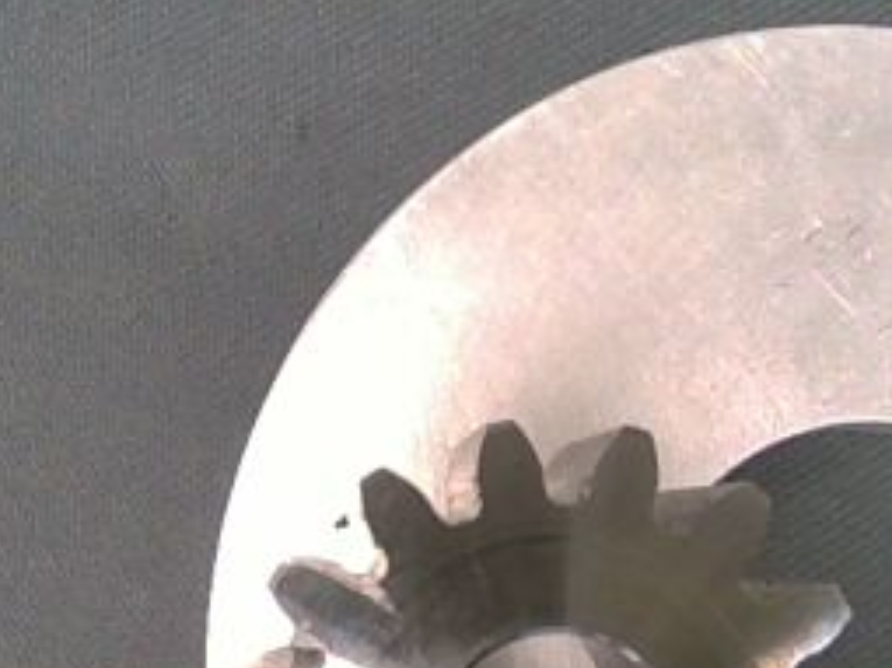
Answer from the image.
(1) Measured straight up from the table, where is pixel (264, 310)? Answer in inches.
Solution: It's 0.0 in up.
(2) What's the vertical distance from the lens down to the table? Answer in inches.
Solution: The camera is at 5.3 in.
